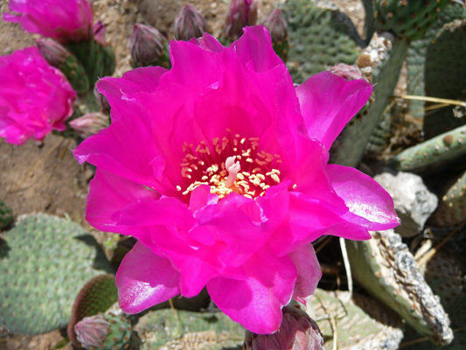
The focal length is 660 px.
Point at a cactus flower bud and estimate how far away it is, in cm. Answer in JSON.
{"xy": [146, 45], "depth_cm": 22.7}
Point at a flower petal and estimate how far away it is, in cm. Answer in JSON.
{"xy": [126, 129], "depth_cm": 17.4}
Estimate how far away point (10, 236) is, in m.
0.26
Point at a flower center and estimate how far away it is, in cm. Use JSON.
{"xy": [229, 167], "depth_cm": 18.8}
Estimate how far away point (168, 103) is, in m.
0.18
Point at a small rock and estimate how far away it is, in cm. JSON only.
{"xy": [408, 200], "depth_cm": 24.6}
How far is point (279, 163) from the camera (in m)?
0.19
